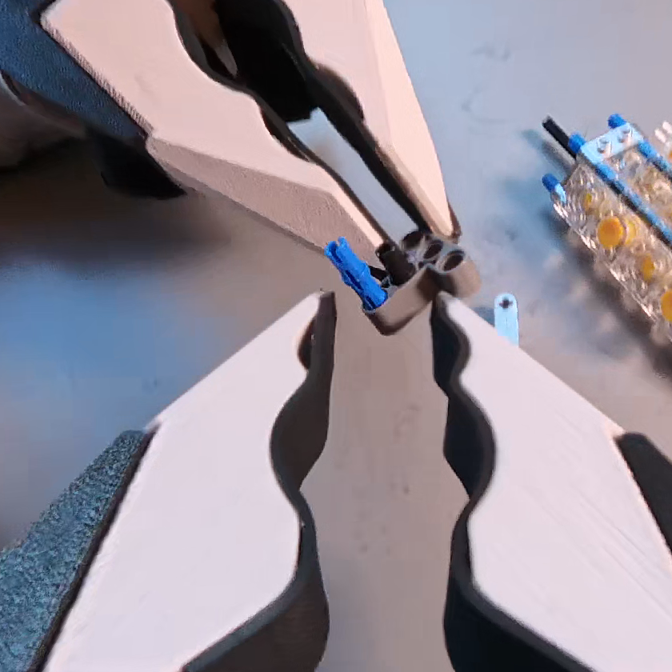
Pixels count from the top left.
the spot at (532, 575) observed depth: 2.8 inches
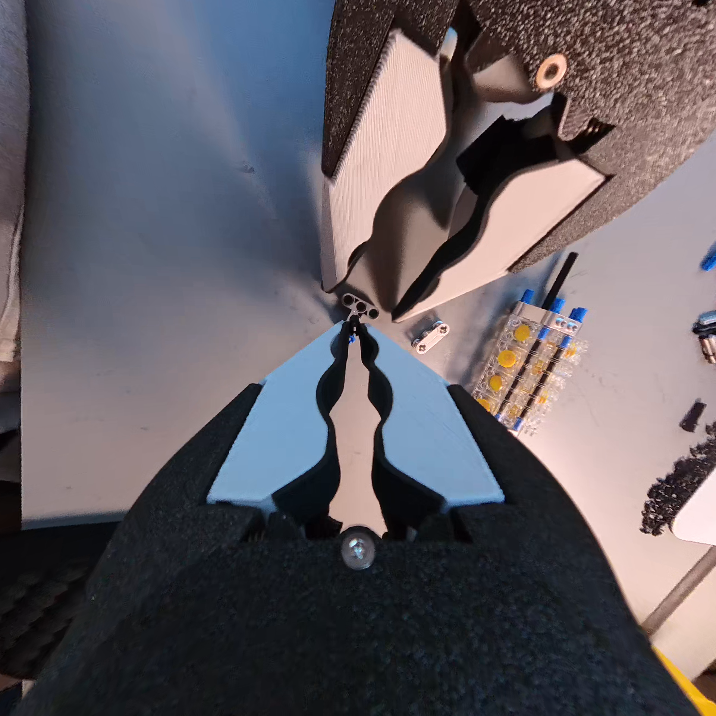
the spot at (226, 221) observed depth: 5.8 inches
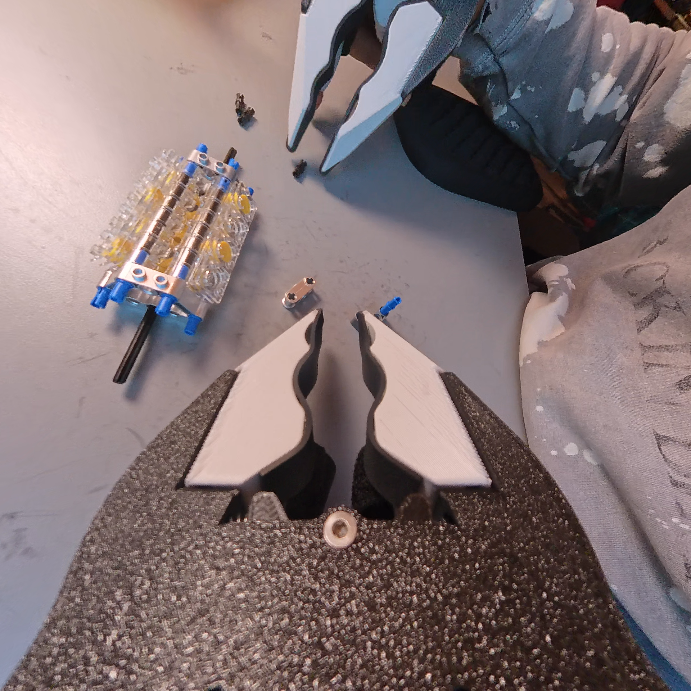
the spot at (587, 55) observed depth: 9.9 inches
